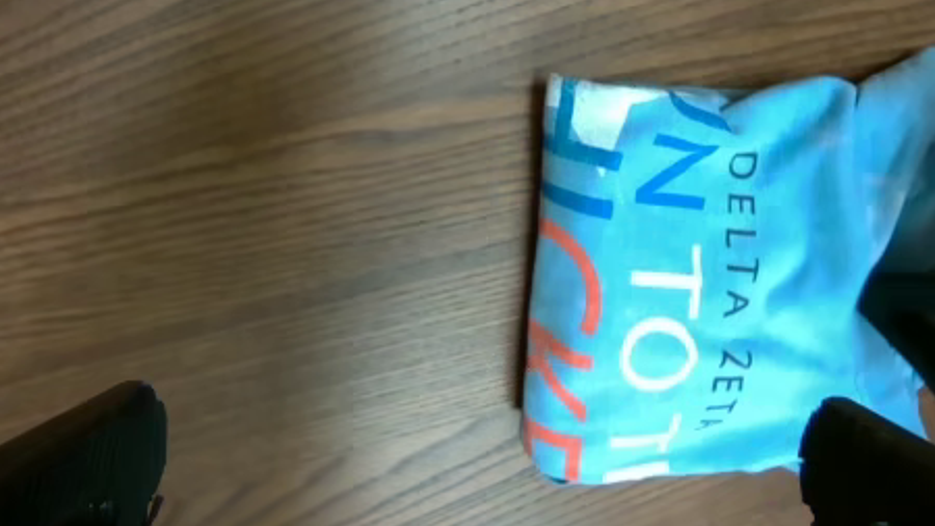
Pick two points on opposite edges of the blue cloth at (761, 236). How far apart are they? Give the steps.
Physical span ~ 18.4 cm
Edge pixels: (751, 93), (779, 465)
Apparent span = sqrt((779 - 751)**2 + (465 - 93)**2) = 373 px
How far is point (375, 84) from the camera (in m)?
0.294
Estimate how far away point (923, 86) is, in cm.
31.8
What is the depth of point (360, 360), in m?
0.326
